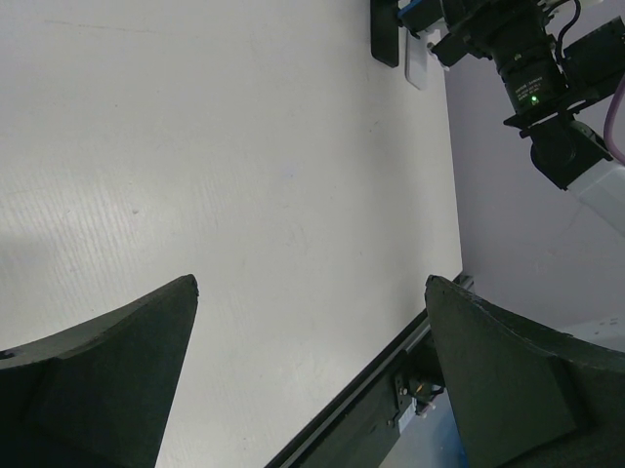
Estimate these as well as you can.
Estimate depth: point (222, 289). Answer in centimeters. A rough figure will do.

About 37 cm.

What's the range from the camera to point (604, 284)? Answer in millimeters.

About 743 mm.

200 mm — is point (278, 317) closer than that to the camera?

Nope.

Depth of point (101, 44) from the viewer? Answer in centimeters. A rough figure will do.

About 28 cm.

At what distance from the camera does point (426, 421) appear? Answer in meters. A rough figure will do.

About 0.73 m.

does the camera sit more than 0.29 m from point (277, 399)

Yep.

